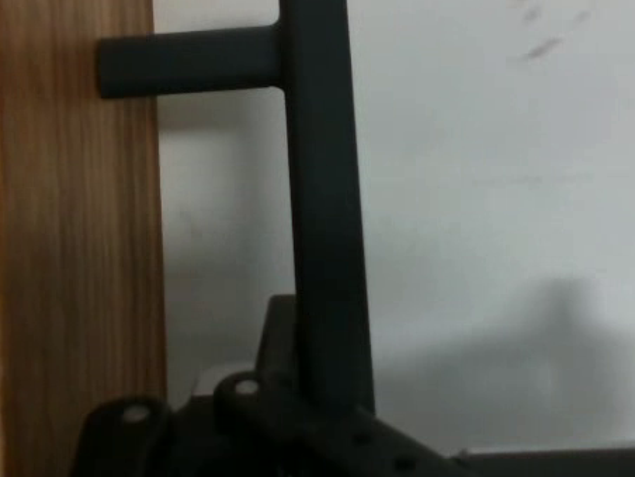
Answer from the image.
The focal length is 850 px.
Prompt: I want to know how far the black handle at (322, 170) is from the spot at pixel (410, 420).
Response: 9.8 cm or so.

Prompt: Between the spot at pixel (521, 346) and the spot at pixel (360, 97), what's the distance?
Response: Looks like 8.3 cm.

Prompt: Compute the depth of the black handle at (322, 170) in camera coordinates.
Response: It's 15.8 cm away.

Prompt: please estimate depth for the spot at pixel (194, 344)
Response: The camera is 23.8 cm from the spot at pixel (194, 344).

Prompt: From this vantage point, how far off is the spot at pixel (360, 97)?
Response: Looks like 24.1 cm.

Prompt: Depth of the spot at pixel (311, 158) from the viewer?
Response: Approximately 15.8 cm.

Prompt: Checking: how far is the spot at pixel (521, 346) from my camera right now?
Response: Roughly 23.0 cm from the viewpoint.

